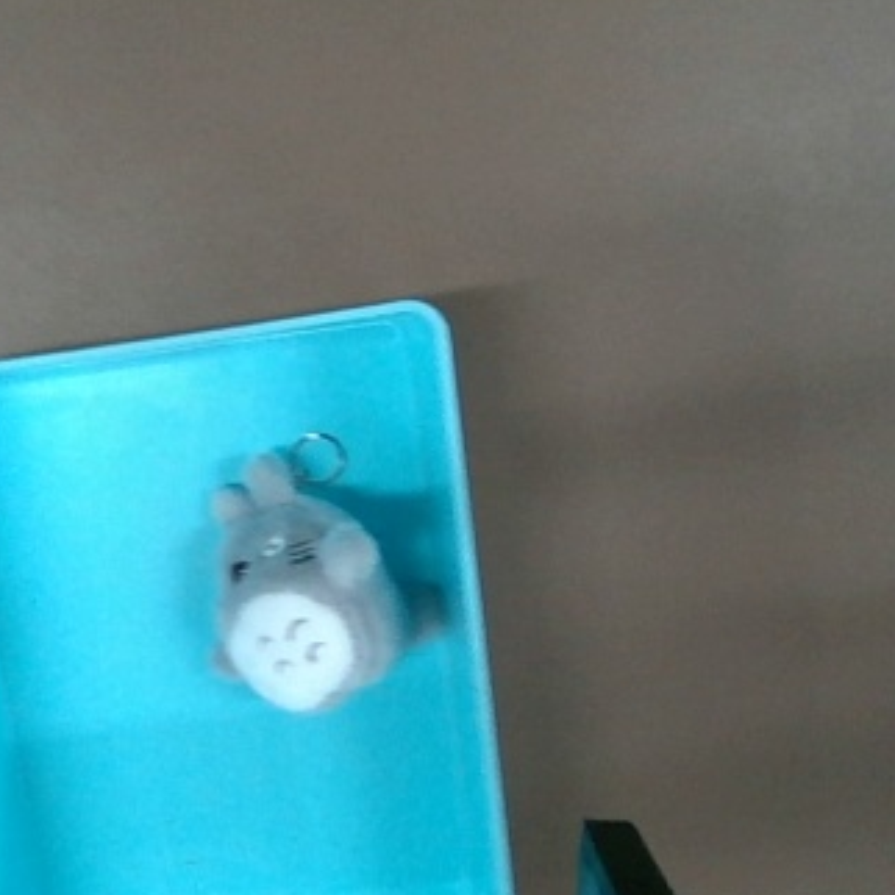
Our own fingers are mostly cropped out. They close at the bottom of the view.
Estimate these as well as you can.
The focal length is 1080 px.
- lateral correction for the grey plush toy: Right 4 mm
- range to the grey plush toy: 443 mm
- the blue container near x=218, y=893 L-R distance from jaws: Left 47 mm
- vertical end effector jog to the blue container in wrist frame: Down 184 mm
